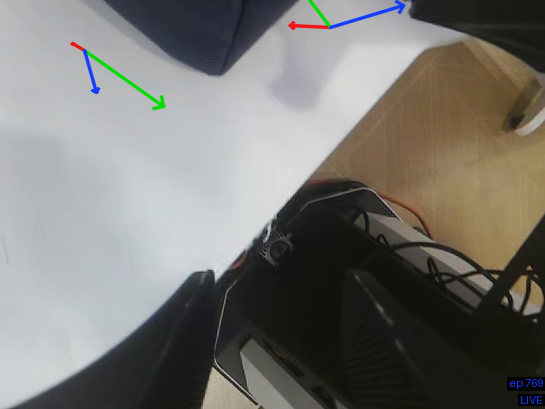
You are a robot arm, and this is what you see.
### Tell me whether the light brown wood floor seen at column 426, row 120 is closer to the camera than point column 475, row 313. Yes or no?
no

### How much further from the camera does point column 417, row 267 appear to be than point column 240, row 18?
493 mm

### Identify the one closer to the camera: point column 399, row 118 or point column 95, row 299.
point column 95, row 299

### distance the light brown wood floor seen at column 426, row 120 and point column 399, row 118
84 mm

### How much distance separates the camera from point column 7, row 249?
252 mm

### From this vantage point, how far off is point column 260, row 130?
287 mm

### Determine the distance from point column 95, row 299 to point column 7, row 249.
59 mm

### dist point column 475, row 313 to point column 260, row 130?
381 mm

